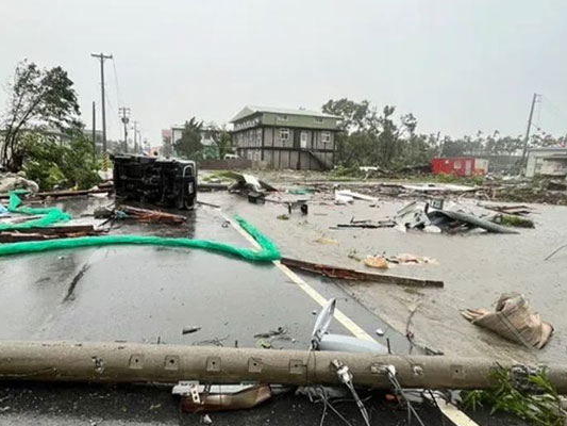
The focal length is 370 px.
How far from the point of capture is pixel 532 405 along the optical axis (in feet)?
9.22

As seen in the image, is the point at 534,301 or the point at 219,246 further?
the point at 219,246

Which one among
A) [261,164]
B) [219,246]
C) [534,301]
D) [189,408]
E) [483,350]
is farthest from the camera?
[261,164]

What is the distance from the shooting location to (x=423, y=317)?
474 centimetres

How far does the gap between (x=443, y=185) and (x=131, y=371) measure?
31299 millimetres

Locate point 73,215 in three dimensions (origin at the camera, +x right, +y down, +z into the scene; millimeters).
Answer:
(-5689, 67, 9516)

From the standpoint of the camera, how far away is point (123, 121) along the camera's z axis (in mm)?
54197

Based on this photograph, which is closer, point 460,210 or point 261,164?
point 460,210

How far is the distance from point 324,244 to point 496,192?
21244mm

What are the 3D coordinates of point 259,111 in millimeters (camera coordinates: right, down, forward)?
(-3305, -13206, 47904)

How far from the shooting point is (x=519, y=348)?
162 inches

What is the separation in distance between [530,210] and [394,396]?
57.9ft

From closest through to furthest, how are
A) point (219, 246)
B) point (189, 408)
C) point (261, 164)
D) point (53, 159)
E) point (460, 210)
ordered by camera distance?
1. point (189, 408)
2. point (219, 246)
3. point (460, 210)
4. point (53, 159)
5. point (261, 164)

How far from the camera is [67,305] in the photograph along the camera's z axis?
410 cm

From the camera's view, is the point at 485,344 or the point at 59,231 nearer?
the point at 485,344

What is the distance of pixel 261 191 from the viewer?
18226 millimetres

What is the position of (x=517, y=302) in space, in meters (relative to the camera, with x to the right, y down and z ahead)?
(2.58, 1.00, 4.41)

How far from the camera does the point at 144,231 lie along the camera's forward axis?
8.15 m

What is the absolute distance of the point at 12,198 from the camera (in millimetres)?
10425

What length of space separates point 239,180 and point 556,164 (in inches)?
2200

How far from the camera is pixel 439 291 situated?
588cm

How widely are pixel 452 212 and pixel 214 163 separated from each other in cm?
3401

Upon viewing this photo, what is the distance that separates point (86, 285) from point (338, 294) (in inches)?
135
